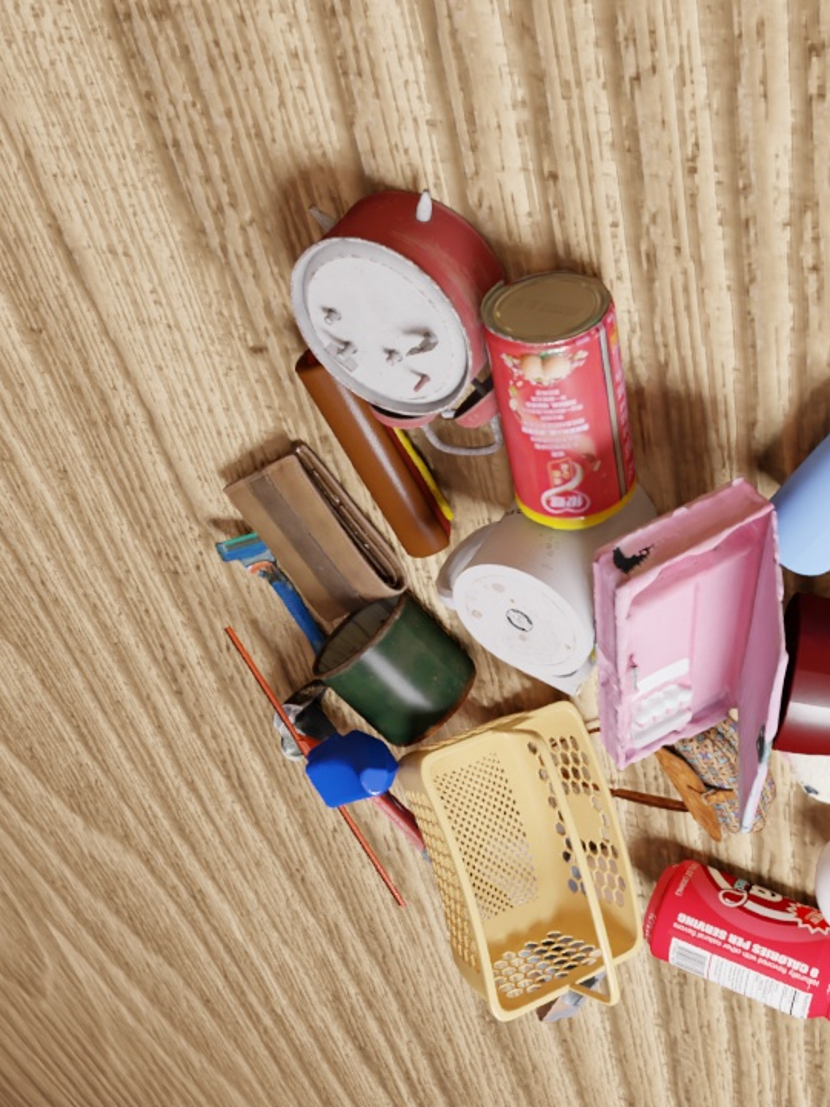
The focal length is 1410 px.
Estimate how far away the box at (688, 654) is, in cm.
75.1
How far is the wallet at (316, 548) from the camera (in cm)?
95.3
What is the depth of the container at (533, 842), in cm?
94.4
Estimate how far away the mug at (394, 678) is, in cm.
97.8
